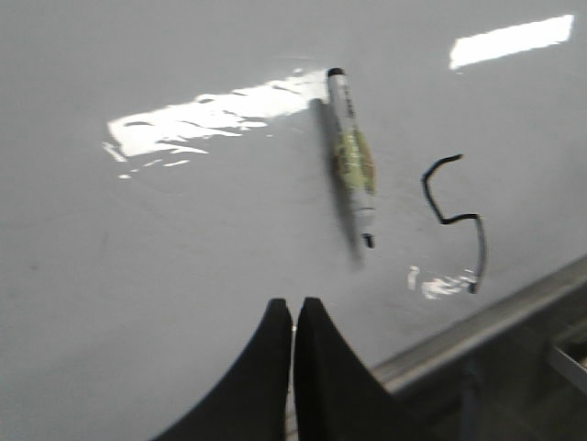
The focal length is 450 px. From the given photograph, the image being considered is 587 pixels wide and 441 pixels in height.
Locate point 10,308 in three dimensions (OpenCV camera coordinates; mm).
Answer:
(-143, 53, 230)

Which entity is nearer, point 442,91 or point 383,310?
point 383,310

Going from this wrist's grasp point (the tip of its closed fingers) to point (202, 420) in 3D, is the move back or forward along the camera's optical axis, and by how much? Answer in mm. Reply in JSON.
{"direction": "back", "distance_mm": 52}

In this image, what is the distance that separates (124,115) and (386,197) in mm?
179

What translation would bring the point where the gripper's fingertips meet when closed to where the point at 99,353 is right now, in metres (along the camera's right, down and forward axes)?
(-0.101, 0.045, 0.121)

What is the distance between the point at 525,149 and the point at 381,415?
0.356 metres

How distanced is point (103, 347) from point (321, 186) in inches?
6.33

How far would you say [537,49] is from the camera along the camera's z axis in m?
0.406

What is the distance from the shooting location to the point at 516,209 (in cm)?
35.1

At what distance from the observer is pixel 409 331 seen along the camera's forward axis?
0.291 meters

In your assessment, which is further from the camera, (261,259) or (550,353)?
(550,353)

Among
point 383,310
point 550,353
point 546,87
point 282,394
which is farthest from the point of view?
point 550,353

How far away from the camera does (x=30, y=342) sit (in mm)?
229

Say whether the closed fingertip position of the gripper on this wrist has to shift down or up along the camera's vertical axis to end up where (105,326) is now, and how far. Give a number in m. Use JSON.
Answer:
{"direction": "down", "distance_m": 0.033}

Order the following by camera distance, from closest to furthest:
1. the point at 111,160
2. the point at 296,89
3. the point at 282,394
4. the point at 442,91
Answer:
the point at 282,394, the point at 111,160, the point at 296,89, the point at 442,91

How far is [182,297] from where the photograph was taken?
257 mm

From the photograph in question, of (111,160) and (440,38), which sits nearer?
(111,160)

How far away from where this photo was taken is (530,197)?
359mm

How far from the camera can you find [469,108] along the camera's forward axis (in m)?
0.363

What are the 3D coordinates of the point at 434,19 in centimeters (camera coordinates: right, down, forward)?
(11.6, -15.0, 37.6)

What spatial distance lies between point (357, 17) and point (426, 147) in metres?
0.114

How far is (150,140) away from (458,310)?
228mm

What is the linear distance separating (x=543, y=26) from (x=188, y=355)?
0.412m

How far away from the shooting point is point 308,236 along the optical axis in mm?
291

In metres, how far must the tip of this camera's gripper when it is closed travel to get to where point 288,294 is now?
0.161

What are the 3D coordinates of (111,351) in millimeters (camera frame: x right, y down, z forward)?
(-96, 78, 239)

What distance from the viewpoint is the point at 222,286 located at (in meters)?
0.266
